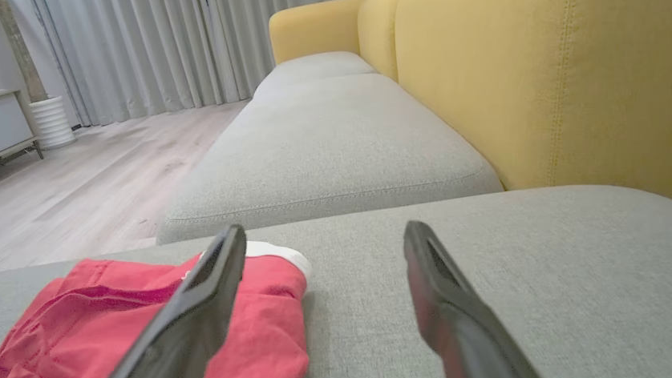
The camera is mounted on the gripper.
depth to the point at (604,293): 27.0 cm
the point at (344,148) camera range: 68.5 cm
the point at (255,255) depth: 27.9 cm
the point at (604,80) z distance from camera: 49.8 cm
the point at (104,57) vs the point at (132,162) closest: the point at (132,162)
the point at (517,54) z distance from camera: 57.7 cm
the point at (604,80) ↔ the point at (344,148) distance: 37.2 cm
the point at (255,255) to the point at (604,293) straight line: 24.1 cm
